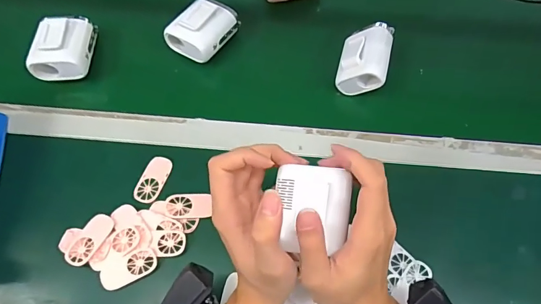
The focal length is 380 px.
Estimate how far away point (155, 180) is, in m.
0.449
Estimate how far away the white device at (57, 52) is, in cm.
49.6
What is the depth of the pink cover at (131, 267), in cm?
40.2
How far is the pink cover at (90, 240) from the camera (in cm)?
41.2
